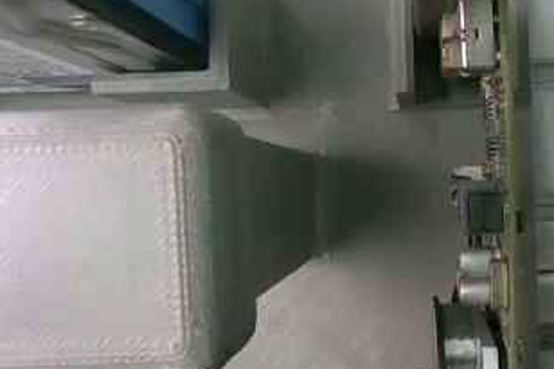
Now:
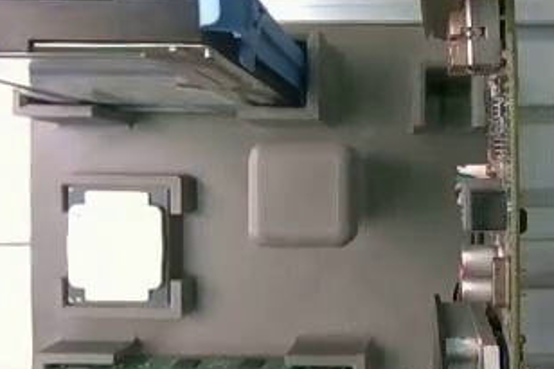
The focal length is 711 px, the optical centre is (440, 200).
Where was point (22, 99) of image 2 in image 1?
out of view
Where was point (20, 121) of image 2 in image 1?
out of view
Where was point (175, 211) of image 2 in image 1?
hidden
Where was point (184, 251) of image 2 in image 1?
hidden
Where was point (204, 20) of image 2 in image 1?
out of view
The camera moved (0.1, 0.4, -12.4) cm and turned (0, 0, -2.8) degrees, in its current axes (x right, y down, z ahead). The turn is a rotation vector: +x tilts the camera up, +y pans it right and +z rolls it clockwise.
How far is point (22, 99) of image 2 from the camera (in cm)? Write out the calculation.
Match in image 1: out of view, so can't triangulate
Estimated depth ~ 29.1 cm
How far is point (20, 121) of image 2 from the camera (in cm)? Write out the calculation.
Match in image 1: out of view, so can't triangulate
Estimated depth ~ 33.7 cm
